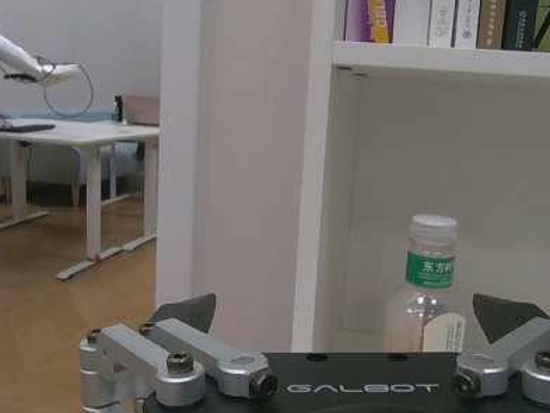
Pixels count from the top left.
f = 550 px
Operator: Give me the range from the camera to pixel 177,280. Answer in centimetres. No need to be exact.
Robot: 76 centimetres
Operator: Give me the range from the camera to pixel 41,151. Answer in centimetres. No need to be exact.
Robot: 427 centimetres
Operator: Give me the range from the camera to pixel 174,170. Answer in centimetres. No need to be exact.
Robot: 74 centimetres
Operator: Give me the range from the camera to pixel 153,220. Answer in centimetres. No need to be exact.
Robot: 377 centimetres
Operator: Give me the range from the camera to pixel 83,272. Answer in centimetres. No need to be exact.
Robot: 304 centimetres
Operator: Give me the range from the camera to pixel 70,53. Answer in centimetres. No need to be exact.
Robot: 490 centimetres
